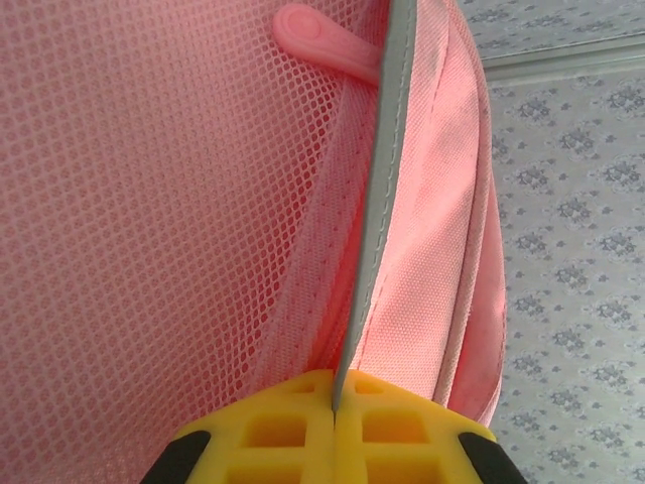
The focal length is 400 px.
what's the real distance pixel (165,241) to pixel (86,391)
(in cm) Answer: 4.0
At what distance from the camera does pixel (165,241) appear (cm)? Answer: 10.1
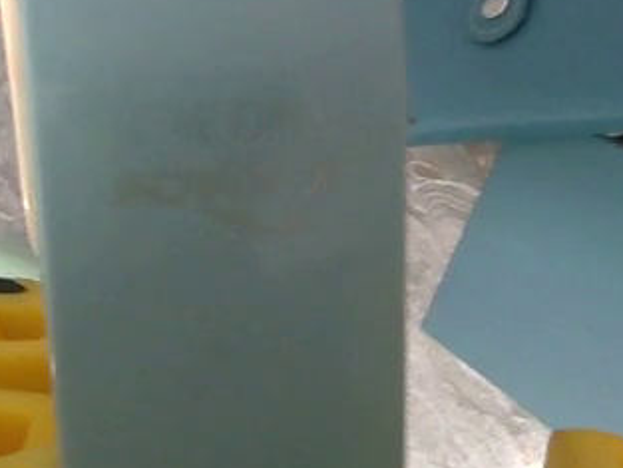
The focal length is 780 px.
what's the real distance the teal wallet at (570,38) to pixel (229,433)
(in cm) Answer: 20.0
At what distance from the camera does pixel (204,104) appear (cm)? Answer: 6.0
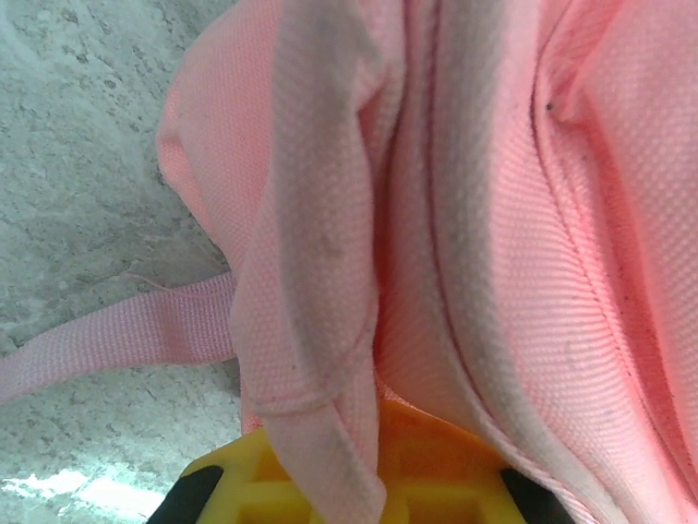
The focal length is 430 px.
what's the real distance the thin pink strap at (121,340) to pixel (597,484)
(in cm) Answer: 11.3
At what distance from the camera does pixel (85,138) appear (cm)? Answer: 11.2
